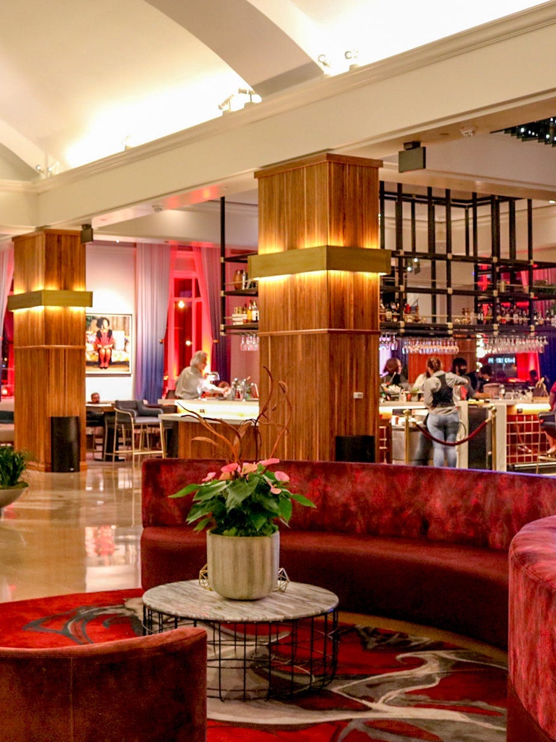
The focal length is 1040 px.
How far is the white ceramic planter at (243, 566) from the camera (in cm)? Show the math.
Endpoints: (206, 566), (278, 566)
Actual size: about 31.4 cm
Size in the image = 278 - 206 = 72 px
Depth = focal length * actual size / size in the image = 1040 * 31.4 / 72 = 453.6 cm
